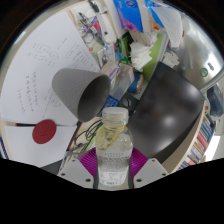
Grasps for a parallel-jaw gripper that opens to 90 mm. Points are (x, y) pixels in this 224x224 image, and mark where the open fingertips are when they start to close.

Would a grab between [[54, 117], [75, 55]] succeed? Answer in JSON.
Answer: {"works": false, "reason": "slips"}

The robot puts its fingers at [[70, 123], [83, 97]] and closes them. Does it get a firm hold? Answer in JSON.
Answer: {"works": true}

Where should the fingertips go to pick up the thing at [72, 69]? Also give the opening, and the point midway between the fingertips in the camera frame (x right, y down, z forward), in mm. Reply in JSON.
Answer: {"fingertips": [[65, 115], [87, 62]], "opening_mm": 90, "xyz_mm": [-57, -31, 118]}

